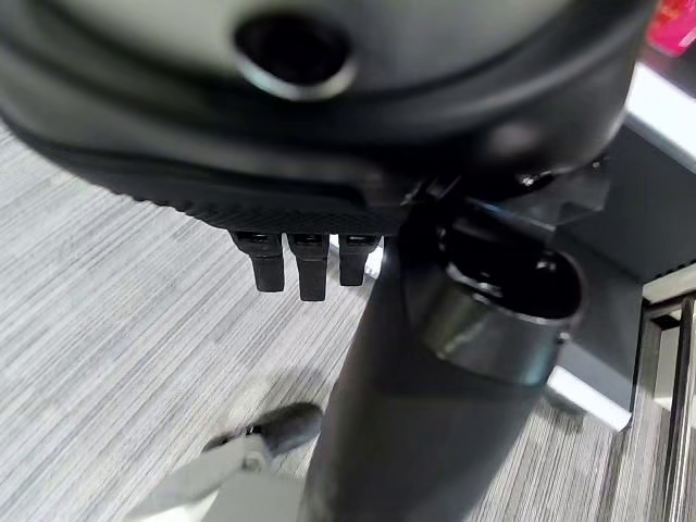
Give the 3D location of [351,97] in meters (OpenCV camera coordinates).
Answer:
(-0.002, -0.028, 0.053)

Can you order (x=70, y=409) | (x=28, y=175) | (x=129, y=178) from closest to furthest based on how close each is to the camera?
1. (x=129, y=178)
2. (x=70, y=409)
3. (x=28, y=175)

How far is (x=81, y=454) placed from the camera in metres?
0.52

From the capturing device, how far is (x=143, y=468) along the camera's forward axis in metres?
0.53

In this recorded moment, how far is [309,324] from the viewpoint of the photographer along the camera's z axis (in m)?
0.68

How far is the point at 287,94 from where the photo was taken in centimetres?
5.2

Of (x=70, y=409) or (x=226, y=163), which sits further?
(x=70, y=409)

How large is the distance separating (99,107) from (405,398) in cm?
8.0

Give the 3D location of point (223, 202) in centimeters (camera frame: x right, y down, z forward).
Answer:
(-2.9, -1.5, 6.9)

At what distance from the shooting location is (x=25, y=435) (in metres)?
0.51

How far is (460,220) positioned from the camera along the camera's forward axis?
0.07 metres

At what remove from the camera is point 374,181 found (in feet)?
0.21

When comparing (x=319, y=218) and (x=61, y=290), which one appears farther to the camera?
(x=61, y=290)

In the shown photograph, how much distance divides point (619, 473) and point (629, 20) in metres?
0.97

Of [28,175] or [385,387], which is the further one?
[28,175]

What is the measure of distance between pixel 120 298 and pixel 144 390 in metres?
0.18

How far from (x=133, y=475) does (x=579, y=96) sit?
712 mm

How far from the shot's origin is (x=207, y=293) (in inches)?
25.78

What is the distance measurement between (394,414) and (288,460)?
1.925 feet

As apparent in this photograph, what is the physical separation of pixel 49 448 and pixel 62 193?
478mm

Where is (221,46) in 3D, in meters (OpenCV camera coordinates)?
(-0.020, -0.031, 0.045)

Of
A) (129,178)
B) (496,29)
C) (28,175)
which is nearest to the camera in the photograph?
(496,29)

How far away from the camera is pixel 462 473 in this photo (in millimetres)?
78
